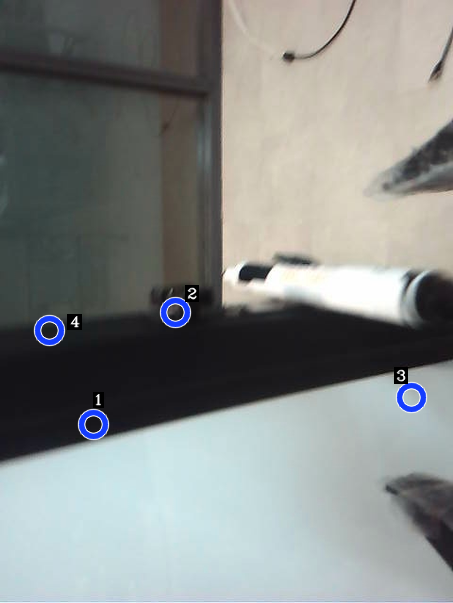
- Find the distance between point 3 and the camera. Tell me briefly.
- Along the camera's viewing axis, point 3 is 212 millimetres out.
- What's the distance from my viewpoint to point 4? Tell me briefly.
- Point 4 is at a depth of 123 millimetres.
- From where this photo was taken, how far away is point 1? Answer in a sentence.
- The distance between the camera and point 1 comes out to 132 millimetres.
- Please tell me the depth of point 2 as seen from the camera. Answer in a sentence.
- In this image, the depth of point 2 is roughly 139 millimetres.
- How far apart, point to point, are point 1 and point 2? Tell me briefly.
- As the crow flies, point 1 to point 2 is 42 millimetres.
